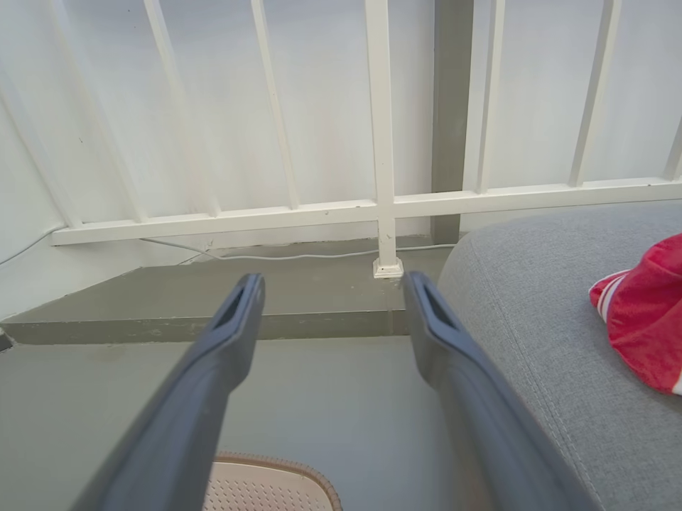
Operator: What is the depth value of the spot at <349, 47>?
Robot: In this image, the depth of the spot at <349, 47> is roughly 81.9 centimetres.
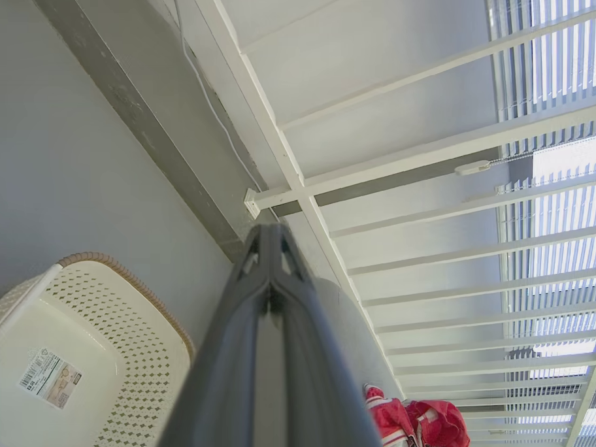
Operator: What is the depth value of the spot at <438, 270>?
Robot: In this image, the depth of the spot at <438, 270> is roughly 125.4 centimetres.
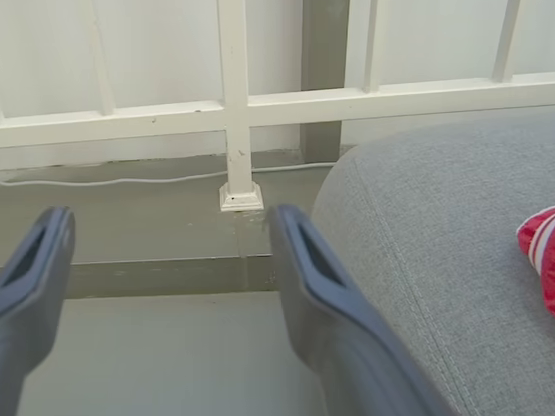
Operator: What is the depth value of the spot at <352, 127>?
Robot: In this image, the depth of the spot at <352, 127> is roughly 100.9 centimetres.
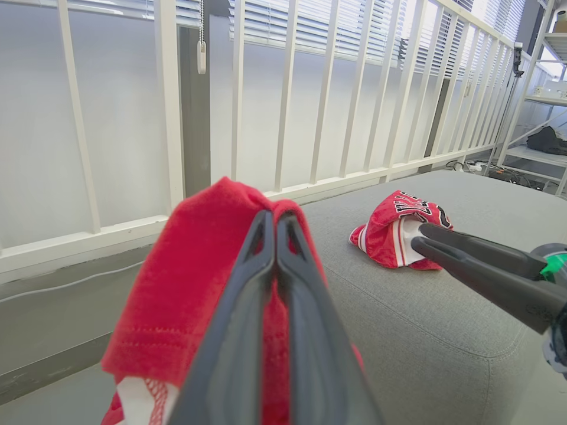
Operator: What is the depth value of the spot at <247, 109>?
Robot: In this image, the depth of the spot at <247, 109> is roughly 107.5 centimetres.
